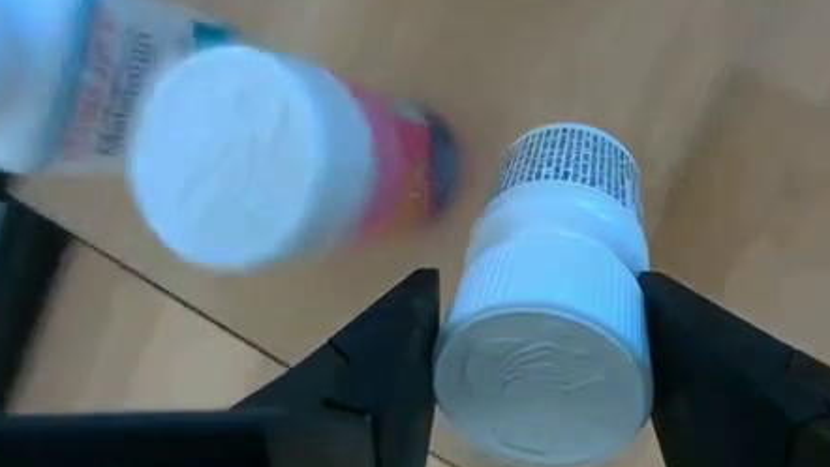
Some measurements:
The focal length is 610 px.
After a horizontal flip of the picture, would the pink-red bottle at 269,156 sit further to the left or right than the white-capped bottle at 545,355? right
To keep a tool well away from the pink-red bottle at 269,156, on which side of the white-capped bottle at 545,355 should it wait, left or right in the image? right
